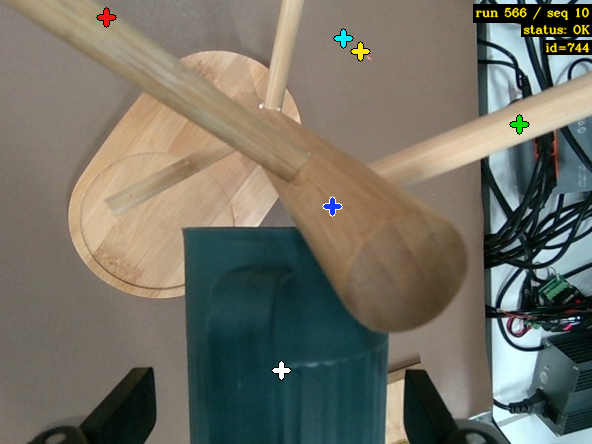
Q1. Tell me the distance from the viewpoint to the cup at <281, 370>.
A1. around 0.112 m

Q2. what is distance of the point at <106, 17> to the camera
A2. around 0.081 m

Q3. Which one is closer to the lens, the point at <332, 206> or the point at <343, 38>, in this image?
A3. the point at <332, 206>

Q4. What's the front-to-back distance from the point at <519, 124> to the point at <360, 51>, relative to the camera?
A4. around 0.248 m

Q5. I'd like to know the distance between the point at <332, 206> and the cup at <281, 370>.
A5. around 0.051 m

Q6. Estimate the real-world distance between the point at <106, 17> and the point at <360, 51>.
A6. around 0.294 m

